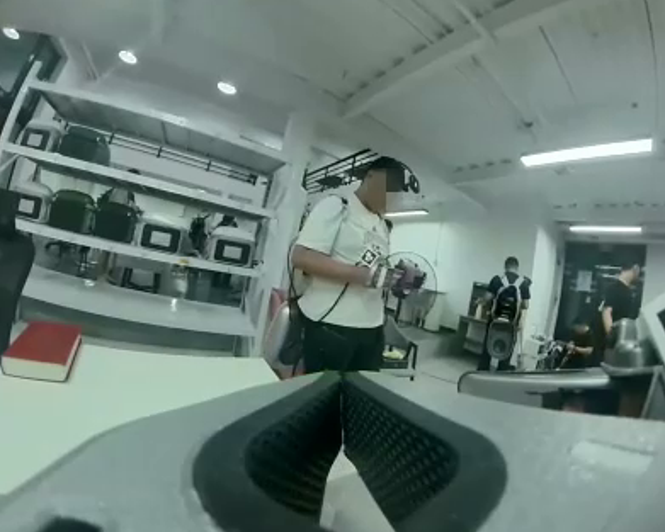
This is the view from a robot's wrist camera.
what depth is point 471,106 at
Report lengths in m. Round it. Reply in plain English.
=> Looks like 2.1m.
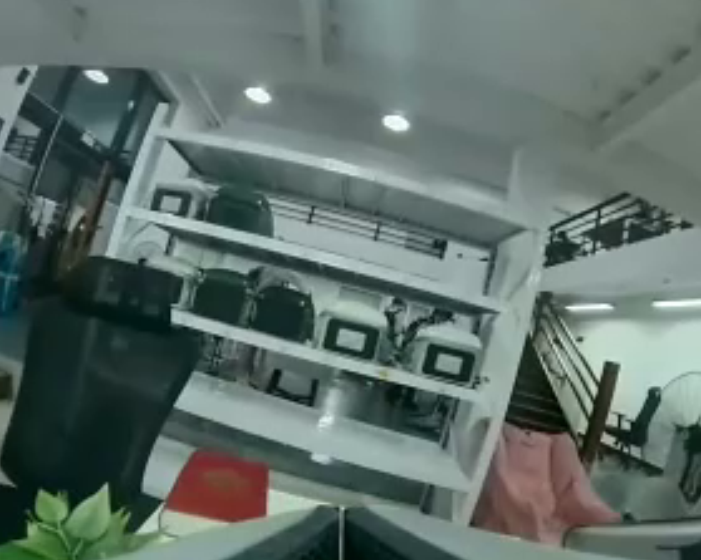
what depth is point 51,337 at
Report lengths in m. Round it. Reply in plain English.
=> Looks like 0.9m.
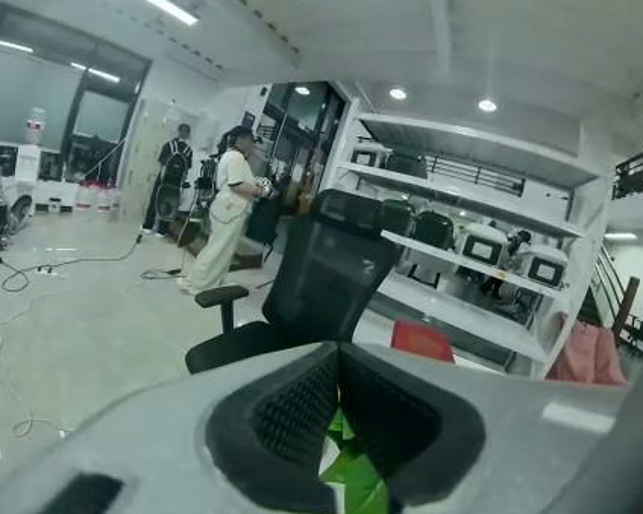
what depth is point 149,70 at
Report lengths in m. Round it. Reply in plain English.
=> Looks like 2.5m.
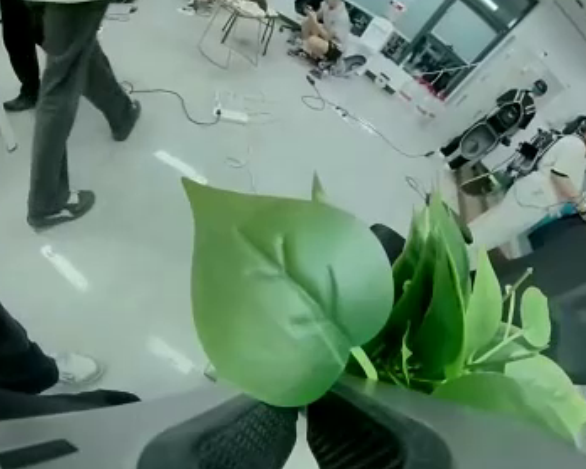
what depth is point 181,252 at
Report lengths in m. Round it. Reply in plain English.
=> Looks like 1.0m.
